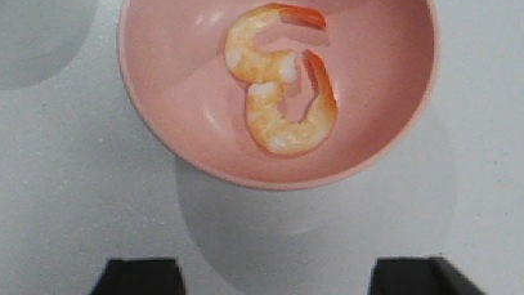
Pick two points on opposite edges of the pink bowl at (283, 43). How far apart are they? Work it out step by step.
Physical size ≈ 13.5 cm
Endpoints: (119, 43), (437, 43)
Size in the image = 437 - 119 = 318 px
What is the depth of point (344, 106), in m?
0.307
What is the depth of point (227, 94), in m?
0.310
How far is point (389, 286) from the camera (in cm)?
9.9
